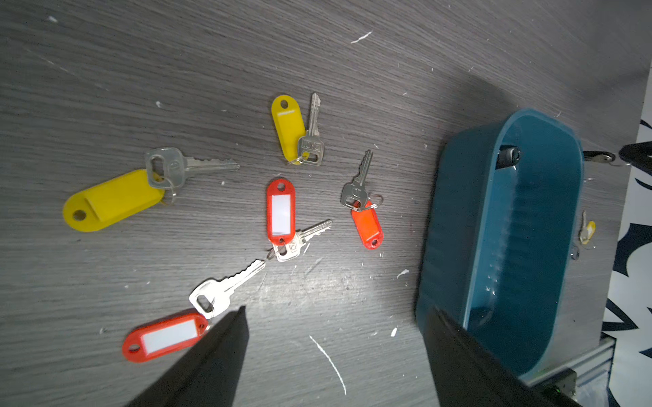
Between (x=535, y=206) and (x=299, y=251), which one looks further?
(x=535, y=206)

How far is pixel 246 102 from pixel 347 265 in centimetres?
15.3

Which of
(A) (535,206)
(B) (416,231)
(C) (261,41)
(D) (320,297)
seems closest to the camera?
(C) (261,41)

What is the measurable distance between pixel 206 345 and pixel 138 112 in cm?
13.9

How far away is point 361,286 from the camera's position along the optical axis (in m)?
0.22

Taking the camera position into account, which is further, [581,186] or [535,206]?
[535,206]

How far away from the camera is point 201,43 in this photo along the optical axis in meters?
0.15

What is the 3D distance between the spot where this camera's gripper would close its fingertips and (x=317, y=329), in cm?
12.7

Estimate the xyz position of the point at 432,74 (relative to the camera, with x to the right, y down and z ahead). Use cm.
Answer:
(10.2, -11.6, 23.0)

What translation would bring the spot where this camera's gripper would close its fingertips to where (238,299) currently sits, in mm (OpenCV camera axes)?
(-71, 23, 79)

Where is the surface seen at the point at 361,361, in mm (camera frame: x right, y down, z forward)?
(32, 156, 230)

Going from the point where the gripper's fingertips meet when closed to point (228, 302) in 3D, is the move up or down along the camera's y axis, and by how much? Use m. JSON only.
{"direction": "down", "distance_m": 0.024}

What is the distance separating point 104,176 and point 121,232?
33 millimetres

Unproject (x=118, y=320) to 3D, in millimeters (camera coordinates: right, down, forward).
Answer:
(-136, 74, 145)

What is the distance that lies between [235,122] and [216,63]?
0.04 metres

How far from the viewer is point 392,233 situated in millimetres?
229

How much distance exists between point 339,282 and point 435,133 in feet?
0.57

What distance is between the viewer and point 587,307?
0.45 meters

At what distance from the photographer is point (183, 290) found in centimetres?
15.8

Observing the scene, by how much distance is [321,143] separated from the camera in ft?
0.61

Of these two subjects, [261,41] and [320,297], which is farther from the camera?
[320,297]

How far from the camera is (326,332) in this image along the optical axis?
8.24 inches

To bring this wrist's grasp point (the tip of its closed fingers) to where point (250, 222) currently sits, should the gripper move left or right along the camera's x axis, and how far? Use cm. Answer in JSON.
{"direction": "left", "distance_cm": 6.1}

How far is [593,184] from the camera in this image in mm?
411

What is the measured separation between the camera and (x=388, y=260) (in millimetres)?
231

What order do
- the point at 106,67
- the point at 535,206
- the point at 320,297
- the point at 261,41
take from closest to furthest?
1. the point at 106,67
2. the point at 261,41
3. the point at 320,297
4. the point at 535,206

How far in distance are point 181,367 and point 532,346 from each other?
353mm
